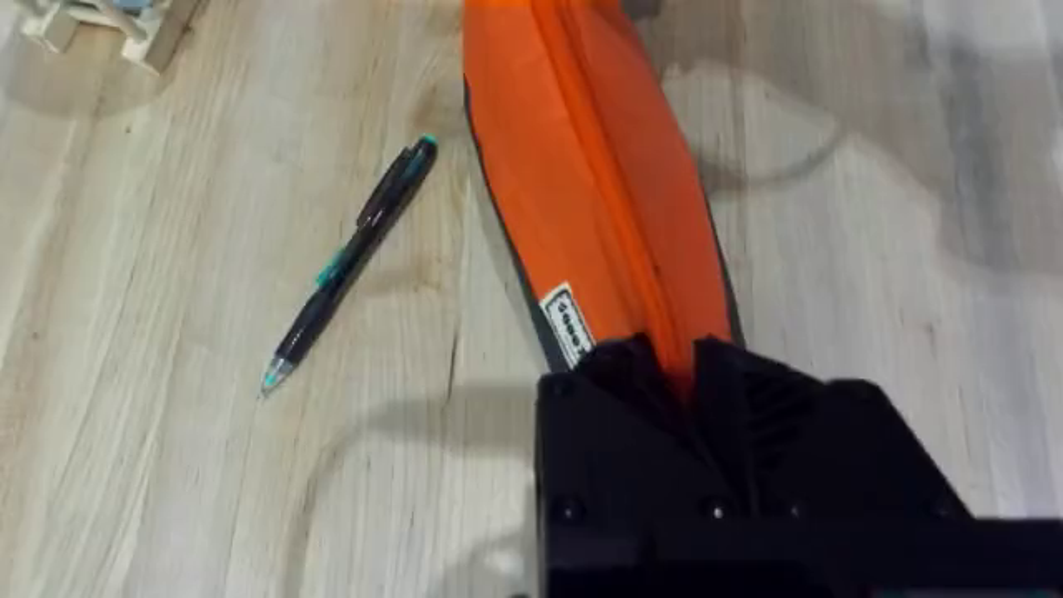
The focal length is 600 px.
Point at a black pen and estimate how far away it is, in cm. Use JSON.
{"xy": [407, 171], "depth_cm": 30.0}
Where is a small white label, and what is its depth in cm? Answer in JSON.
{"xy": [558, 306], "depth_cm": 22.1}
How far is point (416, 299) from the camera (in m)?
0.290
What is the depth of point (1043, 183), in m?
0.276
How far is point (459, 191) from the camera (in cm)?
30.4
